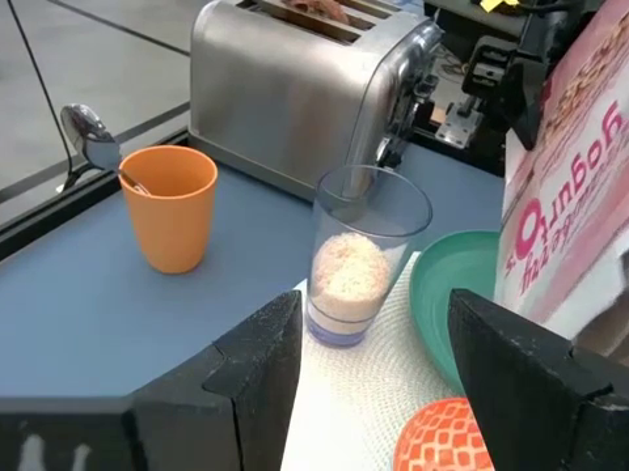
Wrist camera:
**From the wrist camera's view, which side of the orange cup faces away from the gripper: left or right?**
left

**If this photo were mirrored horizontally, on which side of the orange cup would the gripper appear, right or left?**
left

